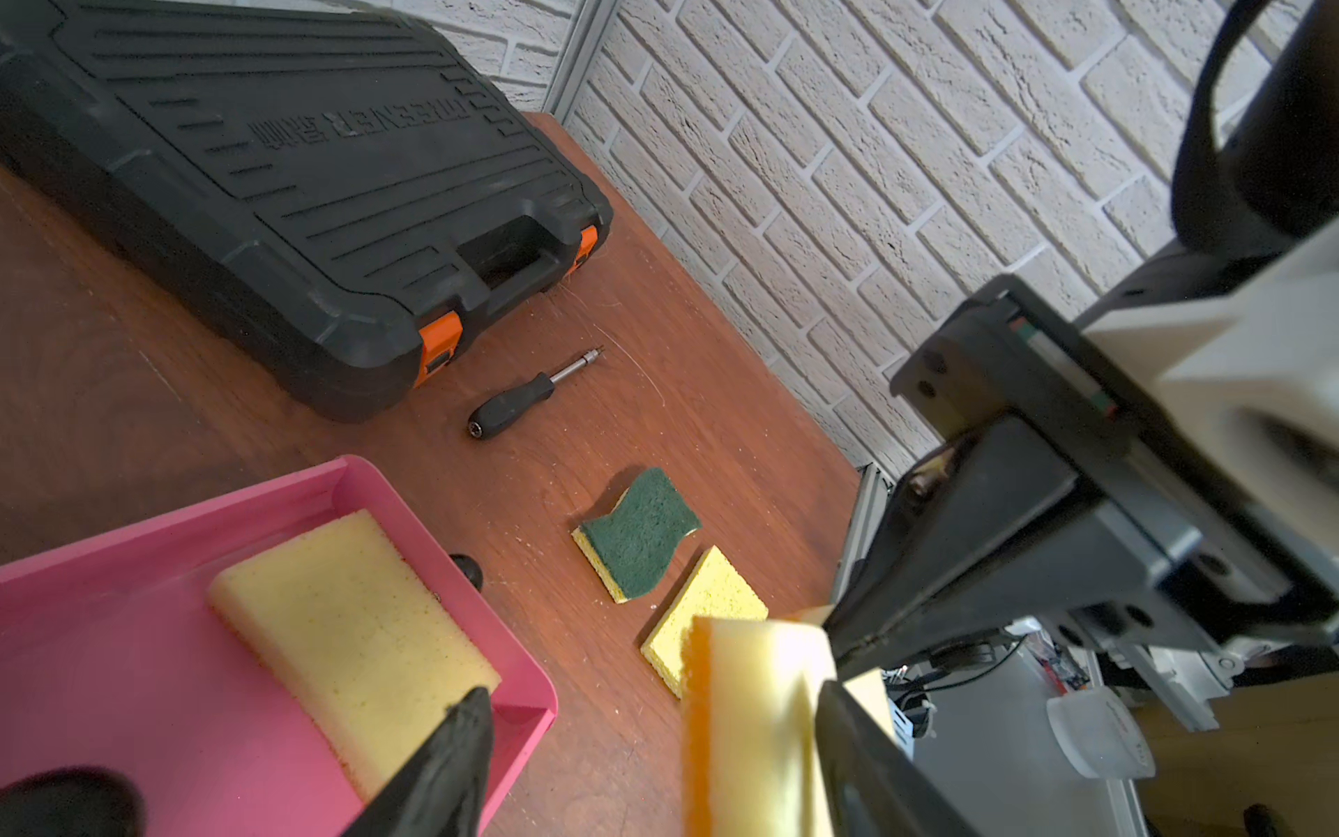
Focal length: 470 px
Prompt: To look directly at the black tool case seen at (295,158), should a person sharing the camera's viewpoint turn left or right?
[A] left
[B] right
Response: [A]

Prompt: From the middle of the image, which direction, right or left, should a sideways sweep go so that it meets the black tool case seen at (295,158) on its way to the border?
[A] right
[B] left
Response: [B]

